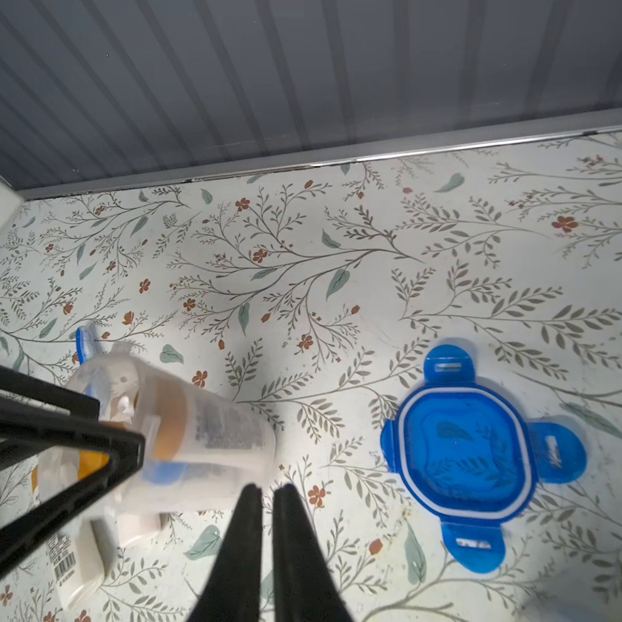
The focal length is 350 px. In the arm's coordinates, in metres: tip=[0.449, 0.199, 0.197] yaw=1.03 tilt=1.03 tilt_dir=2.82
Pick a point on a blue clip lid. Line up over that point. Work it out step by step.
Blue clip lid: at (462, 448)
Going straight down, the gripper lands at: (364, 515)
Offset right in the picture ≈ 0.072 m
Offset up in the picture ≈ 0.038 m
Picture right, in the arm's axes = (cos(yaw), sin(yaw)) = (cos(1.03), sin(1.03)) = (0.515, 0.857)
Picture up, in the arm's axes = (-sin(yaw), cos(yaw)) = (-0.857, 0.515)
Move = offset right · picture right + offset up · picture up = 0.072 · (0.515, 0.857) + 0.038 · (-0.857, 0.515) = (0.005, 0.081) m
New position = tip + move = (0.449, 0.199) + (0.005, 0.081) = (0.454, 0.280) m
Distance to move = √(0.005² + 0.081²) = 0.081 m
Lined up already (within 0.02 m)? 0.081 ≥ 0.02, so no
